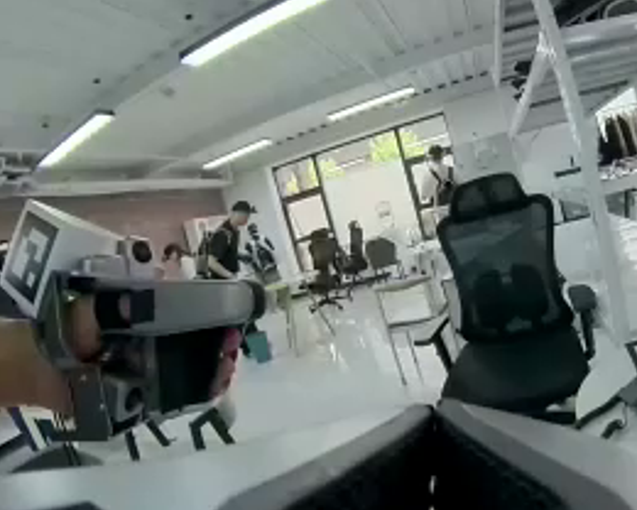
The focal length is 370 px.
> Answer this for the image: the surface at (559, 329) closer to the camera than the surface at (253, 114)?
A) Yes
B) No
A) Yes
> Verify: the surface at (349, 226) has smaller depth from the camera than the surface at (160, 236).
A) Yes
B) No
A) Yes
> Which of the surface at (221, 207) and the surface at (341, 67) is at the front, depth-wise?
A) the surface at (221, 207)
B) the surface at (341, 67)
B) the surface at (341, 67)
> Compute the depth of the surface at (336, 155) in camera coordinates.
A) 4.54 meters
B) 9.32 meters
A) 4.54 meters
